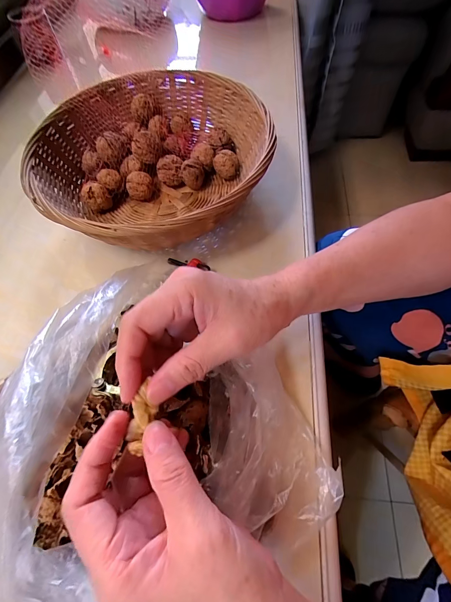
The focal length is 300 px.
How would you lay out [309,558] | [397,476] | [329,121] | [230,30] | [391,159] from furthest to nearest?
[391,159] > [329,121] > [230,30] > [397,476] > [309,558]

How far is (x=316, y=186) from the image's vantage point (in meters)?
1.14

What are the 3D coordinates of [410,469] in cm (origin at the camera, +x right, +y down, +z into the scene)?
(25.9, 23.6, 42.3)

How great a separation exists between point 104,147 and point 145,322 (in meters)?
0.28

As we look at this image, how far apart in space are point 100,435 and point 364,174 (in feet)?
4.48

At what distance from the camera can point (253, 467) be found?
0.20 m

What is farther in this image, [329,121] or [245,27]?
[329,121]

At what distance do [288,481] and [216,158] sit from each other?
343mm

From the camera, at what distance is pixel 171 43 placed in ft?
2.33

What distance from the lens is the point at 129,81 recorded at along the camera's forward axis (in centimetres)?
39.2

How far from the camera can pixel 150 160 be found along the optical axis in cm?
36.4

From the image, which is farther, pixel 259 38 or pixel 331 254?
pixel 259 38

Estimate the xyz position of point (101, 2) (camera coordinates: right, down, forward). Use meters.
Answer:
(-0.262, -0.631, 0.641)

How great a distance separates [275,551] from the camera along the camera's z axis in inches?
8.22

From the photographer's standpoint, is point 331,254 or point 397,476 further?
point 397,476

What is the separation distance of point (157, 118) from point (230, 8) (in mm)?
573

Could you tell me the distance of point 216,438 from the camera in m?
0.22

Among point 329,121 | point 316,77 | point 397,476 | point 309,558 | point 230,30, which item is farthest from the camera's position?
point 329,121

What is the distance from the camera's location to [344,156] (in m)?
1.21

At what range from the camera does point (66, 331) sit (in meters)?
0.21

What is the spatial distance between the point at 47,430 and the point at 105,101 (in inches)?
15.74

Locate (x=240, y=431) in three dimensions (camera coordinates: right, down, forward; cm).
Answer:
(1.1, 9.5, 22.1)

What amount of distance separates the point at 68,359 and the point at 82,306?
4.6cm
